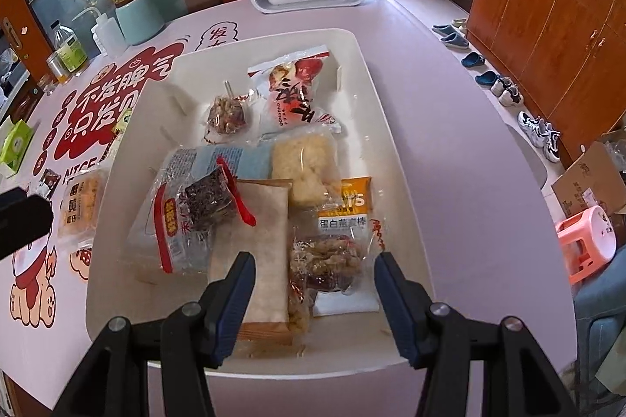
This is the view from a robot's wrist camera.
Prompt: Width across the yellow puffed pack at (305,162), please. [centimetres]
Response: roughly 6.1 centimetres

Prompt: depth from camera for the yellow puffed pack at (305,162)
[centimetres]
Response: roughly 23.3 centimetres

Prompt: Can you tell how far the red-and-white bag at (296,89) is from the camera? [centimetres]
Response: roughly 25.0 centimetres

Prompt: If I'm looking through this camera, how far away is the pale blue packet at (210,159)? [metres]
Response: roughly 0.240 metres

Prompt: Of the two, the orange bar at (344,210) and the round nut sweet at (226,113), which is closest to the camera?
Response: the orange bar

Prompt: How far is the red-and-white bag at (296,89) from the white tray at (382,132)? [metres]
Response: roughly 0.104 metres

